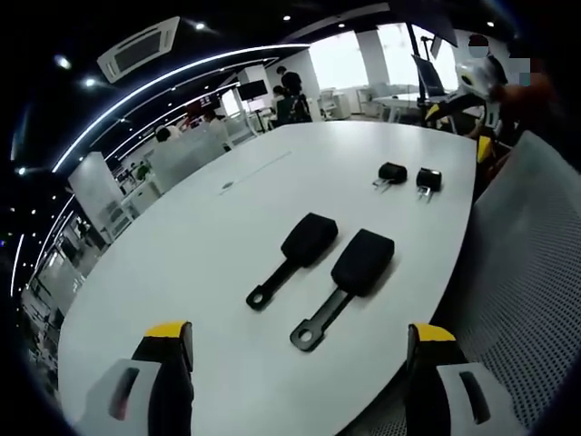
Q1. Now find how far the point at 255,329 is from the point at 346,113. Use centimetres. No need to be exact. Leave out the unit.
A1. 450

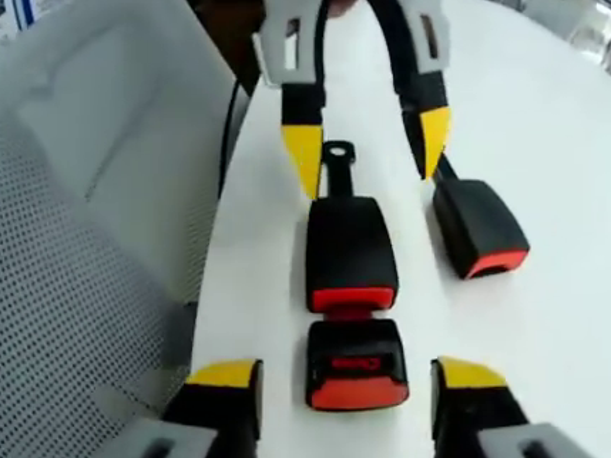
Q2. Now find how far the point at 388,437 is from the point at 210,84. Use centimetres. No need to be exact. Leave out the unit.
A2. 33

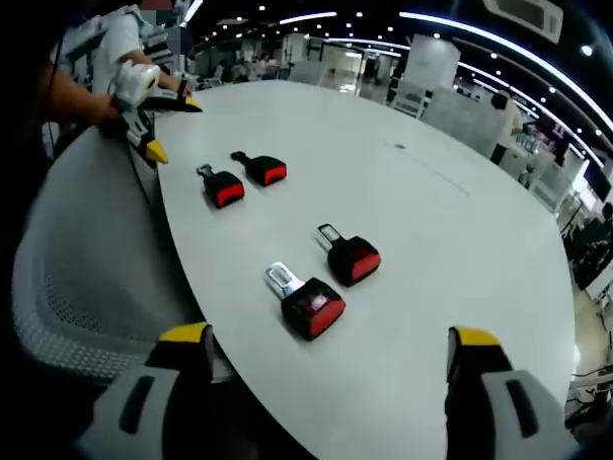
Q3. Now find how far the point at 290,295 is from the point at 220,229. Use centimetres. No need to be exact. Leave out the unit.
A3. 15

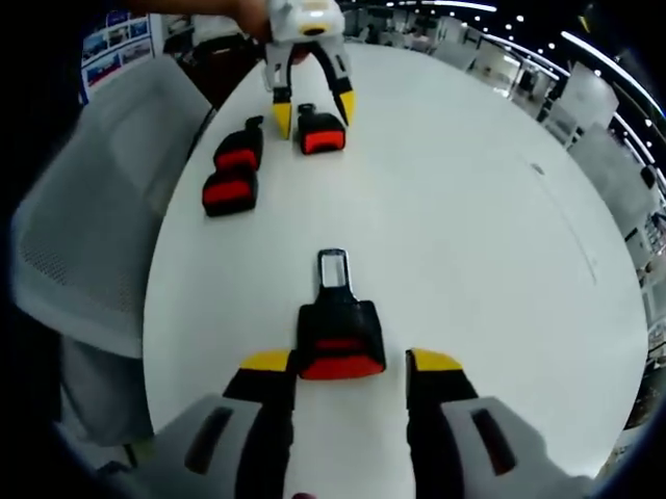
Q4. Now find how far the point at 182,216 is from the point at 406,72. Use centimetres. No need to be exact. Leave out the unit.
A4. 75

